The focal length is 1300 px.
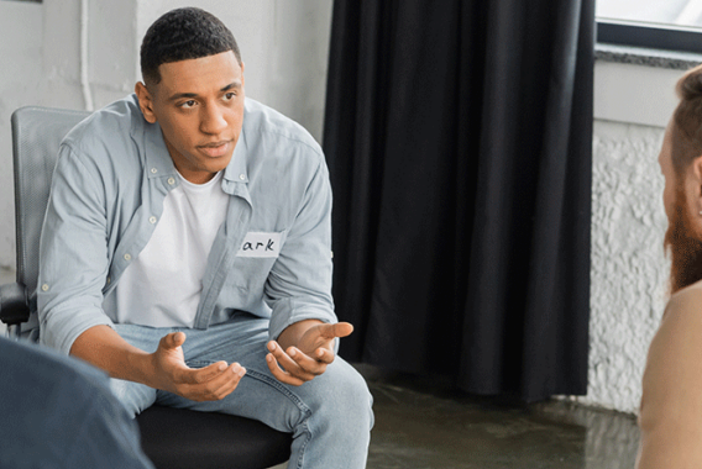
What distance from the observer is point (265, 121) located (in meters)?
2.47

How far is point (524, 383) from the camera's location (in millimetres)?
3722

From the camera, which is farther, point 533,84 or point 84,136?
point 533,84

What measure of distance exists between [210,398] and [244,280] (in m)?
0.41

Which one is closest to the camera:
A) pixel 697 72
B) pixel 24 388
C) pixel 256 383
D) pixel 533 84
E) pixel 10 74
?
pixel 24 388

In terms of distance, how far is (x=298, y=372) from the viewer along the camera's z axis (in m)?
2.16

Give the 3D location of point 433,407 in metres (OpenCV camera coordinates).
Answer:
(0.24, 0.52, 3.84)

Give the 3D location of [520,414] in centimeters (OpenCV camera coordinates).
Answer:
(50, 53, 380)

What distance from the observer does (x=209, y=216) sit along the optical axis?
241 cm

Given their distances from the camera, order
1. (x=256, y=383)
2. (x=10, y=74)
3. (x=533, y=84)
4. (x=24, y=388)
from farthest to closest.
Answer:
(x=10, y=74) > (x=533, y=84) > (x=256, y=383) > (x=24, y=388)

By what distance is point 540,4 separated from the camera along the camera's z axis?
3.70 metres

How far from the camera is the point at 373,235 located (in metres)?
4.05

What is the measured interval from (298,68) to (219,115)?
83.1 inches

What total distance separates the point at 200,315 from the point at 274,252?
180 millimetres

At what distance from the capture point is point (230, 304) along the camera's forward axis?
2.45 m

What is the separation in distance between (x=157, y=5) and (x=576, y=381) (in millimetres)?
1741

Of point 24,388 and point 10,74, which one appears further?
point 10,74

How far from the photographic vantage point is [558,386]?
3767 millimetres

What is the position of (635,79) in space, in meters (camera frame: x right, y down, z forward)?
(0.81, -0.44, 3.68)

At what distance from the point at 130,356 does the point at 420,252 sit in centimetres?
194

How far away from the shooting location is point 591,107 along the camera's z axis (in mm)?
3651

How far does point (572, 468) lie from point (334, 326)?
141 centimetres

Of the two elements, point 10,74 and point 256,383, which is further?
point 10,74
